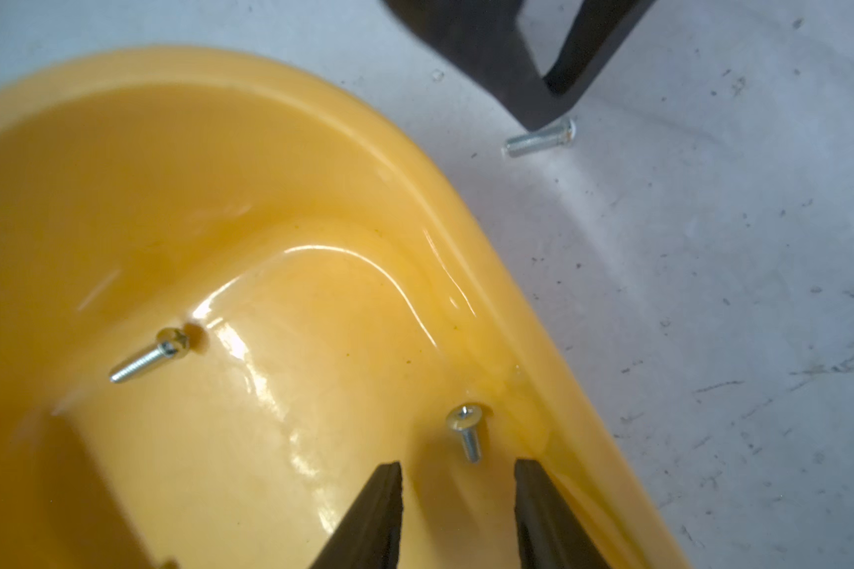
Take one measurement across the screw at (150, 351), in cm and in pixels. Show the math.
Real size ≈ 2.4 cm
Edges: (112, 368), (187, 336)
Apparent size = √((187 - 112)² + (368 - 336)²) = 82 px
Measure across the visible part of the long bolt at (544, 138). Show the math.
Real size ≈ 2.8 cm
Edges: (505, 154), (576, 126)
Apparent size = √((576 - 505)² + (154 - 126)²) = 76 px
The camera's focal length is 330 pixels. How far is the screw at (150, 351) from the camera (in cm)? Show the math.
Depth = focal length · real size / apparent size = 330 · 2.4 / 82 = 9.7 cm
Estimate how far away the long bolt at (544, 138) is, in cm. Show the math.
Depth = focal length · real size / apparent size = 330 · 2.8 / 76 = 12.2 cm
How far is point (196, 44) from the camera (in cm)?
11.8
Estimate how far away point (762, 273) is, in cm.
12.5
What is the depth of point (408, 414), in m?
0.110
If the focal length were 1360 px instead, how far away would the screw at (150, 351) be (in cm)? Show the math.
Depth = focal length · real size / apparent size = 1360 · 2.4 / 82 = 39.8 cm
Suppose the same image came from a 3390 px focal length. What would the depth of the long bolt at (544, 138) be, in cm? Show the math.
Depth = focal length · real size / apparent size = 3390 · 2.8 / 76 = 124.9 cm
